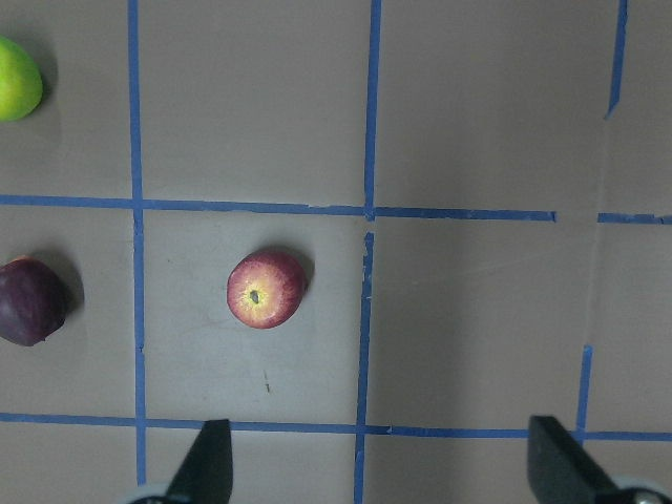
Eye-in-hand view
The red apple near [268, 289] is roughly 83 mm across.
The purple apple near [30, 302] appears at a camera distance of 460 mm.
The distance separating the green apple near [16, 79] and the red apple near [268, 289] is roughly 292 mm.
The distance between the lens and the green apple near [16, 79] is 431 mm.
